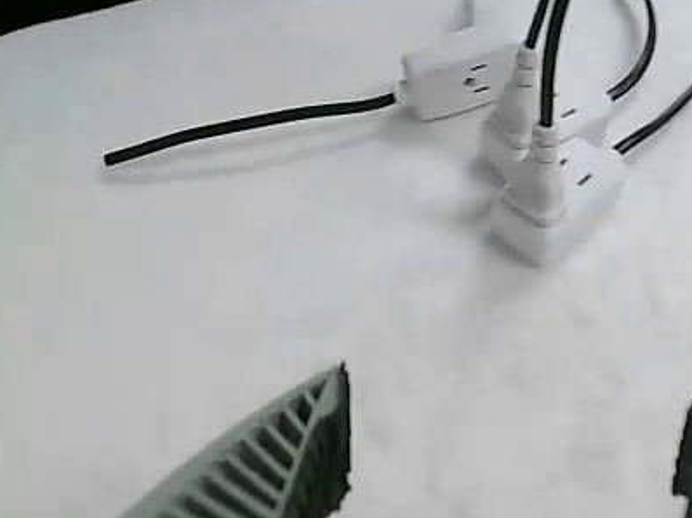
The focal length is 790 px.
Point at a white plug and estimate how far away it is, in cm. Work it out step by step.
Position in the image: (560, 188)
Edges: (513, 174), (597, 219)
Span in the image = √((597 - 513)² + (219 - 174)²) = 95 px
True span ≈ 3.3 cm
Depth = focal length × true span / span in the image = 790 × 3.3 / 95 = 27.4 cm
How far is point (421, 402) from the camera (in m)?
0.24
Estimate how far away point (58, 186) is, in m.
0.30
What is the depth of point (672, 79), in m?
0.30
